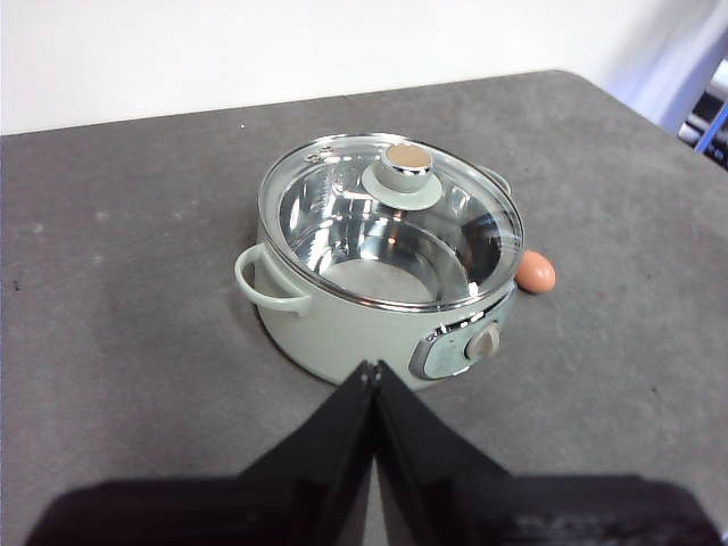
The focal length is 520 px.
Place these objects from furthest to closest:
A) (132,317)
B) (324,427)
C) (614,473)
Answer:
(132,317) → (614,473) → (324,427)

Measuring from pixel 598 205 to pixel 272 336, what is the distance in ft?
1.756

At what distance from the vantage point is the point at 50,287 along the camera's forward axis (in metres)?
0.518

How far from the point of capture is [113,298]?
52.0 cm

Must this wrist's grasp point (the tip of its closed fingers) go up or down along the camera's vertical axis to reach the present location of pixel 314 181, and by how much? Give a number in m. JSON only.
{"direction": "up", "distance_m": 0.118}

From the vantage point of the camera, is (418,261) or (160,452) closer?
(160,452)

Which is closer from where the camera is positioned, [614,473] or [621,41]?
[614,473]

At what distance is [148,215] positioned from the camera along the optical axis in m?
0.611

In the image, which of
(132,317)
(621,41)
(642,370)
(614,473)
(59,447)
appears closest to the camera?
(59,447)

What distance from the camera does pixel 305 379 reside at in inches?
19.21

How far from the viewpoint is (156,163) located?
681 millimetres

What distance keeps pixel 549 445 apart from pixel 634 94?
1.288m

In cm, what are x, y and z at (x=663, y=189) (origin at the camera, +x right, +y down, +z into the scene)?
(46.1, -13.4, 82.2)

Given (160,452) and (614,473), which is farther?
(614,473)

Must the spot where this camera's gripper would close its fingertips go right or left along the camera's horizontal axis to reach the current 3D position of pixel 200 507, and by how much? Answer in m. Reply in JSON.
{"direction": "left", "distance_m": 0.017}

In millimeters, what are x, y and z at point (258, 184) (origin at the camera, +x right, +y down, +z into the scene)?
(-150, -117, 682)

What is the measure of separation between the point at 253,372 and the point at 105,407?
125 millimetres

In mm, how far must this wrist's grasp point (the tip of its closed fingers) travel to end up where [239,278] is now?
287

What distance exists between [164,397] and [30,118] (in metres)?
0.474

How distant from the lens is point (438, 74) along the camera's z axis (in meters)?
1.010

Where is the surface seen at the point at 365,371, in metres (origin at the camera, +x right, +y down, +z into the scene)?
(-0.002, 0.023, 0.120)

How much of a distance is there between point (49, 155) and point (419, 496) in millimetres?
743

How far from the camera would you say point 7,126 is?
0.677 metres

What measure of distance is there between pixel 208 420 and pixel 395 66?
0.731 metres

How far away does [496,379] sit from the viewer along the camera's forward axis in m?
0.521

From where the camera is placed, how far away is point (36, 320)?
1.608ft

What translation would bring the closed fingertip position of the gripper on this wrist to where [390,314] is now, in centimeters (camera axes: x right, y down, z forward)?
(1.4, 0.4, 25.2)
